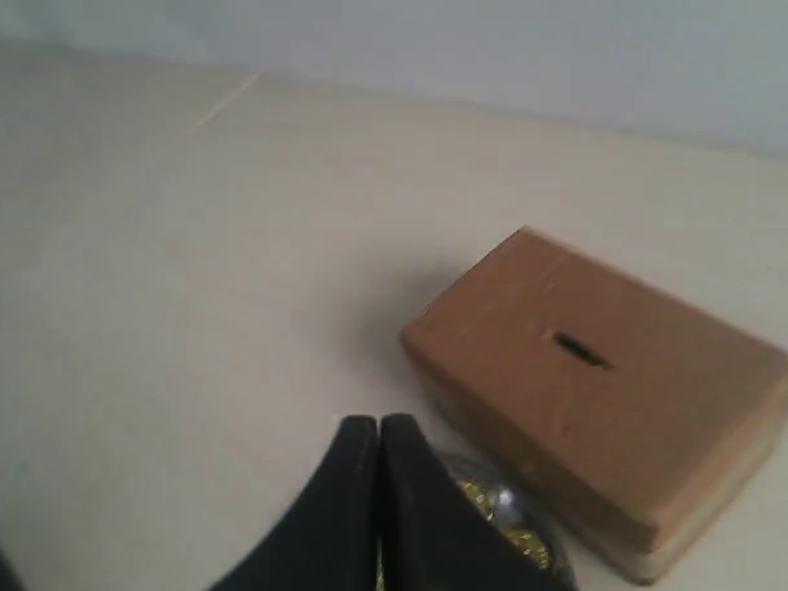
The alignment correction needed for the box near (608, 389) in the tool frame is 13.8 cm to the right and 11.2 cm down.
